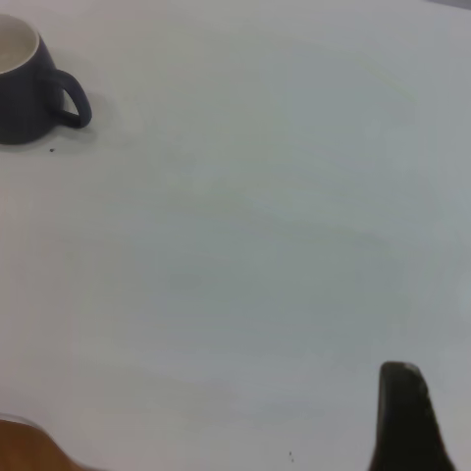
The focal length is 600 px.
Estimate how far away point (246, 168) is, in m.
0.58
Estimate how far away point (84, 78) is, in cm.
61.8
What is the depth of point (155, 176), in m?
0.57
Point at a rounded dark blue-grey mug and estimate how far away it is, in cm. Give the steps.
Location: (21, 83)
Edge pixels: (34, 28), (34, 139)
Apparent size = 139 - 28 = 111 px
Actual size ~ 10.0 cm
Depth = focal length * actual size / apparent size = 600 * 10.0 / 111 = 54.1 cm
